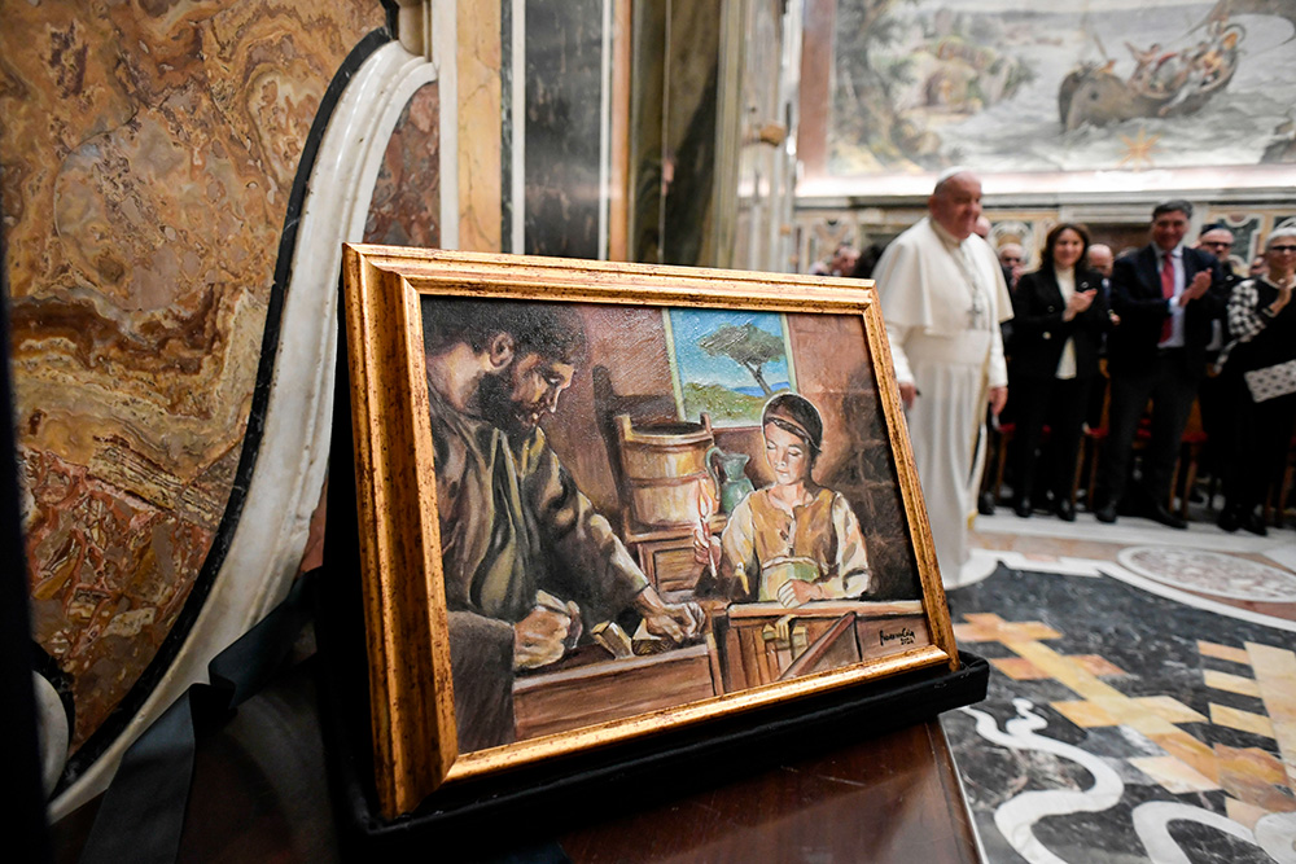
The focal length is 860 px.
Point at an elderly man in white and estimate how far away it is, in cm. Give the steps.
Position in the image: (948, 351)
Endpoints: (944, 176), (951, 584)
Size in pixels = sqrt((951 - 944)**2 + (584 - 176)**2) = 408 px
Real size ~ 150.6 cm
Depth = focal length * real size / size in pixels = 860 * 150.6 / 408 = 317.4 cm
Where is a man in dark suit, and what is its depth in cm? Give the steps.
Position in the image: (1157, 356)
Endpoints: (1113, 520), (1181, 201)
Size in pixels = sqrt((1181 - 1113)**2 + (520 - 201)**2) = 326 px
Real size ~ 177.9 cm
Depth = focal length * real size / size in pixels = 860 * 177.9 / 326 = 469.3 cm
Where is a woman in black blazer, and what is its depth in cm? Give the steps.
Position in the image: (1054, 363)
Endpoints: (1028, 516), (1067, 223)
Size in pixels = sqrt((1067 - 1028)**2 + (516 - 223)**2) = 296 px
Real size ~ 160.7 cm
Depth = focal length * real size / size in pixels = 860 * 160.7 / 296 = 466.9 cm
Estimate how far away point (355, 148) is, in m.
1.23
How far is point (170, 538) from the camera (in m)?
1.06
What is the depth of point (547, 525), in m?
0.95
